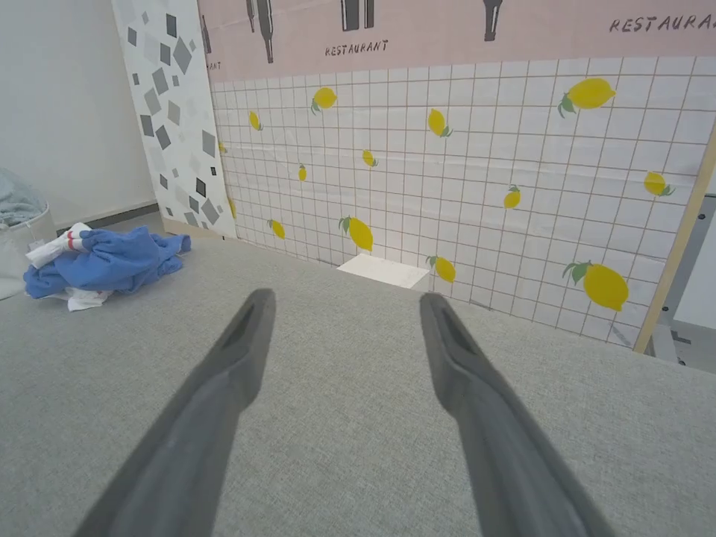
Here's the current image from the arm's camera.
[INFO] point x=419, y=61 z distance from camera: 0.78 meters.
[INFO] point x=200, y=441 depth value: 0.07 meters.
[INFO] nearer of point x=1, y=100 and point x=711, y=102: Point x=711, y=102.
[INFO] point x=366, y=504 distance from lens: 0.20 meters.
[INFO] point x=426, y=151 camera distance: 0.85 meters.
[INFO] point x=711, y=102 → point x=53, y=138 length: 2.17 meters.
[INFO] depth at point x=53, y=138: 1.53 meters.
